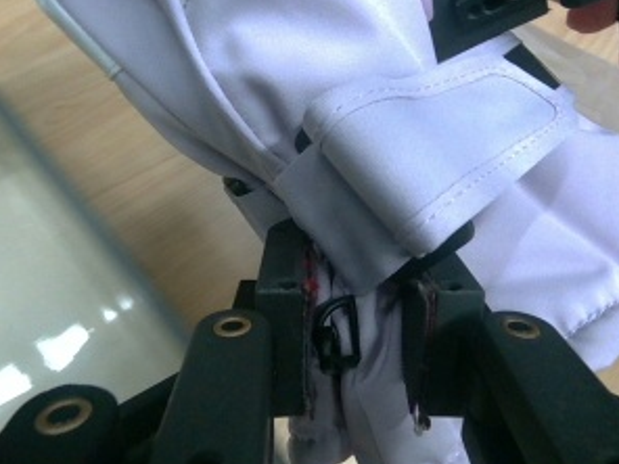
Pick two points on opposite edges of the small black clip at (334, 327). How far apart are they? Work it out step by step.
Physical size ≈ 1.4 cm
Endpoints: (331, 299), (340, 372)
Apparent size = √((340 - 331)² + (372 - 299)²) = 74 px
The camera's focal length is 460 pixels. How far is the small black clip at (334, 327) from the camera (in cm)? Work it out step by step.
Depth = focal length × physical size / apparent size = 460 × 1.4 / 74 = 8.7 cm
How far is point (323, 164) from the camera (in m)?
0.085
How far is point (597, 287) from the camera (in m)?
0.095
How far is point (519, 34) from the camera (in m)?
0.386
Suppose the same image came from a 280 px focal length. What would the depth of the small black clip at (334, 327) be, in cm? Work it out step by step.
Depth = focal length × physical size / apparent size = 280 × 1.4 / 74 = 5.3 cm
